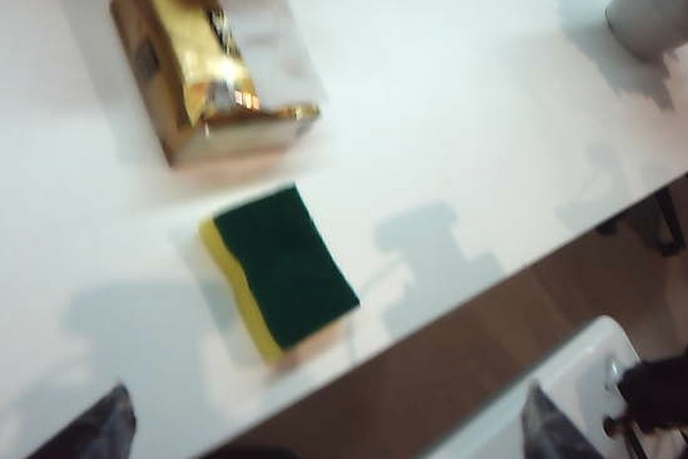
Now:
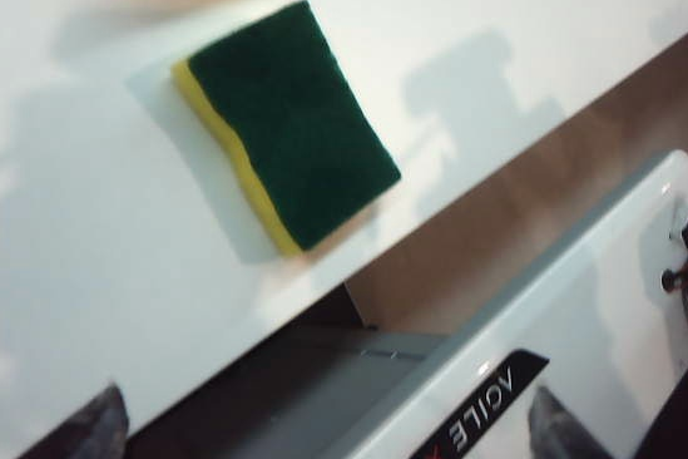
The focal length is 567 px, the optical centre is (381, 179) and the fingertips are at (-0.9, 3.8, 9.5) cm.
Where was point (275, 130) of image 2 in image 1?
[267, 264]
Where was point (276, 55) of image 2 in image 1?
[272, 217]
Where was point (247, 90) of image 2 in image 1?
[250, 237]
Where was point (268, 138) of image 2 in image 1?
[262, 269]
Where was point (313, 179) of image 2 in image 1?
[293, 298]
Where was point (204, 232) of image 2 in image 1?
[209, 340]
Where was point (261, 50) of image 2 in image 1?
[262, 213]
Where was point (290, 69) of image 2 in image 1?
[281, 226]
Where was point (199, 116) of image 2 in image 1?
[214, 255]
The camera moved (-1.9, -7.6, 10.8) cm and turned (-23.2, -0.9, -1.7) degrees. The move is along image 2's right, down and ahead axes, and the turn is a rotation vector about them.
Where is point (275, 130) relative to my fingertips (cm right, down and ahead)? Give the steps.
Match in image 1: (267, 264)
Lens distortion: small
Corrected for the turn = (267, 264) rotated by (23.2, 0.9, 1.7) degrees = (275, 27)
Shift in y = 27 - 130 = -103 px
Pixels from centre = 27 - 179 = -152 px
Depth = (focal length · move down - pixels from centre · move ahead) / shift = (567 · (-7.6) - (-152) · 10.8) / (-103) = (-4309.2 - (-1641.6)) / (-103) = -2667.6 / (-103) = 25.9 cm
Right of the camera = (x - centre x) · depth / focal length = (275 - 381) · 25.9 / 567 = -4.8 cm
Down from the camera = (y - centre y) · depth / focal length = (130 - 179) · 25.9 / 567 = -2.2 cm
From the fingertips = (right, down, depth) - fingertips = (-4.8, -2.2, 25.9) - (-0.9, 3.8, 9.5) = (-3.9, -6.0, 16.4) cm
Would closing now pinch that exact spot? no
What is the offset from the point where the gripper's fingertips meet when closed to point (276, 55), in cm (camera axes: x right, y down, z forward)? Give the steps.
Match in image 1: (272, 217)
Lens distortion: small
Corrected for the turn = (272, 217) rotated by (23.2, 0.9, 1.7) degrees = (278, -23)
Shift in y = -23 - 55 = -78 px
Pixels from centre = -23 - 179 = -202 px
Depth = (focal length · move down - pixels from centre · move ahead) / shift = (567 · (-7.6) - (-202) · 10.8) / (-78) = (-4309.2 - (-2181.6)) / (-78) = -2127.6 / (-78) = 27.3 cm
Right of the camera = (x - centre x) · depth / focal length = (276 - 381) · 27.3 / 567 = -5.1 cm
Down from the camera = (y - centre y) · depth / focal length = (55 - 179) · 27.3 / 567 = -6.0 cm
From the fingertips = (right, down, depth) - fingertips = (-5.1, -6.0, 27.3) - (-0.9, 3.8, 9.5) = (-4.2, -9.8, 17.8) cm
Would closing now pinch that exact spot? no
